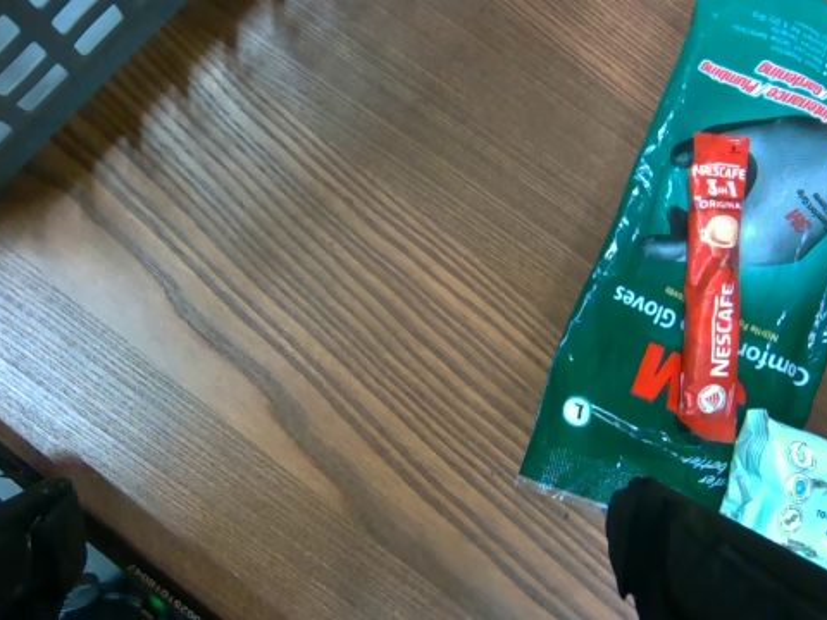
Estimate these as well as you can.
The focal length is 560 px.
Question: how big is the red coffee stick lengthwise
Report lengths in centimetres. Just the number.
Answer: 15.3

Question: how far the packet located at 784,80 from the pale tissue pack located at 814,493
Report lengths in centimetres. Just the number.
Answer: 20.8

Question: Give me the width of the red coffee stick, please. Report lengths in centimetres. Just the number.
Answer: 2.4

Question: Estimate depth: the red coffee stick. Report lengths in centimetres. Just the number.
Answer: 28.2

